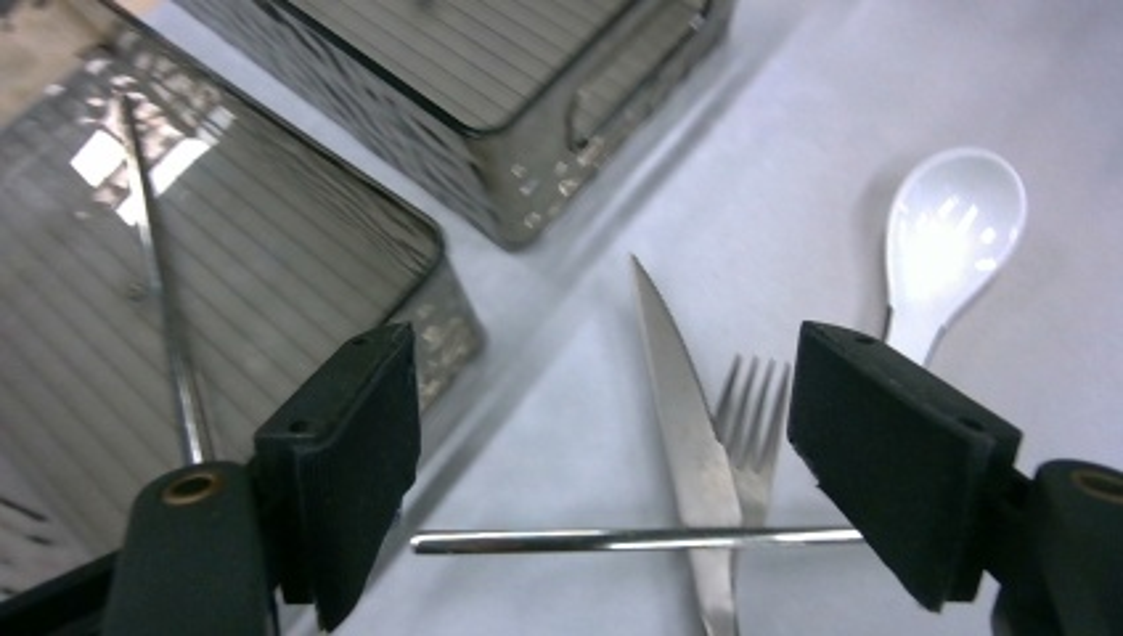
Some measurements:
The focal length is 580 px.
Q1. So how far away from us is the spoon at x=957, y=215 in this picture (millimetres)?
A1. about 216 millimetres

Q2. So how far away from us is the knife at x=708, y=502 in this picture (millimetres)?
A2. about 183 millimetres

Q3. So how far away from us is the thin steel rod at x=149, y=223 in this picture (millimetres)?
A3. about 245 millimetres

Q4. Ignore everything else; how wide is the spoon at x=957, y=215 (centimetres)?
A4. about 4.1 centimetres

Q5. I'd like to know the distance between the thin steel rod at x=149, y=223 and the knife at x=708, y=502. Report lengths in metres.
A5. about 0.252 metres

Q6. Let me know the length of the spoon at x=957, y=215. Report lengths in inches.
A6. about 2.7 inches

